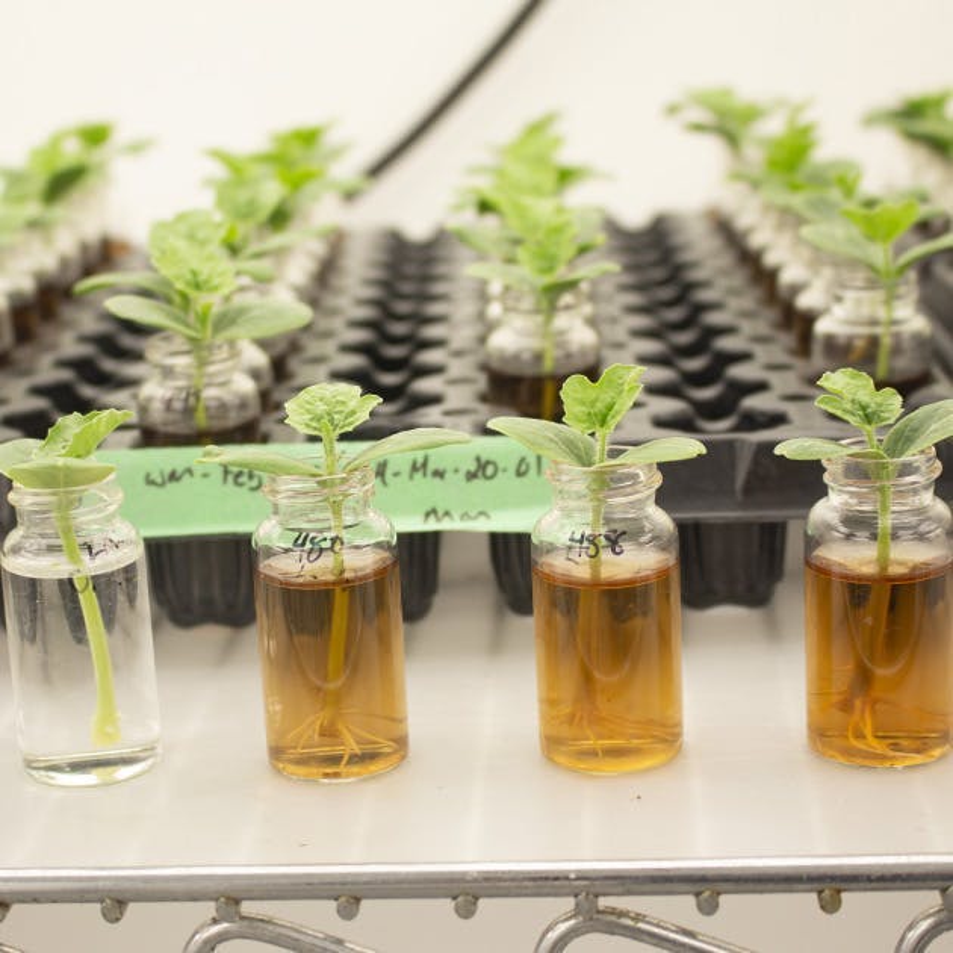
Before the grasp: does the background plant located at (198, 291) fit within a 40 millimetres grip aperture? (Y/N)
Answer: N.
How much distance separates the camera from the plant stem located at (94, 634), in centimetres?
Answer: 80.7 centimetres.
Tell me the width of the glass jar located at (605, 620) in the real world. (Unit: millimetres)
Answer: 45 millimetres.
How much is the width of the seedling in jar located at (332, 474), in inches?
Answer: 3.3 inches.
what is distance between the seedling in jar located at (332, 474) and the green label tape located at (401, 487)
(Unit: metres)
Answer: 0.118 metres.
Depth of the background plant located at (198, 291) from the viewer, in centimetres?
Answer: 89.9 centimetres.
